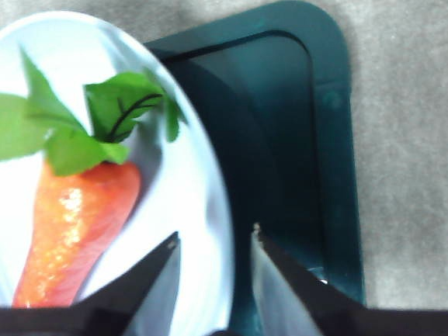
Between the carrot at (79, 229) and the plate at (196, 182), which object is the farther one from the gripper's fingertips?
the carrot
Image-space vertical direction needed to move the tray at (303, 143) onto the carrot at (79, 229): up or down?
down
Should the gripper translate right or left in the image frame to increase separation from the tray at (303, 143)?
left
